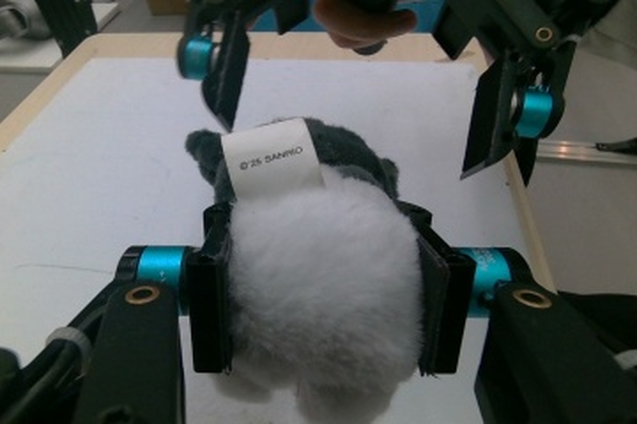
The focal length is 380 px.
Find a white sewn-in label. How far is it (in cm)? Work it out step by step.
Pixel: (269, 152)
Edges: (263, 125), (279, 192)
Size in pixels = √((279 − 263)² + (192 − 125)²) = 69 px
Physical size ≈ 1.8 cm
Depth = focal length × physical size / size in pixels = 380 × 1.8 / 69 = 9.9 cm
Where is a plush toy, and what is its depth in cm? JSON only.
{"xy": [326, 274], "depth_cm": 7.9}
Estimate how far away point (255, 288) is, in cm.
8.0
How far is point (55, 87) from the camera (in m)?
0.526
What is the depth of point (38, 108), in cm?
49.3
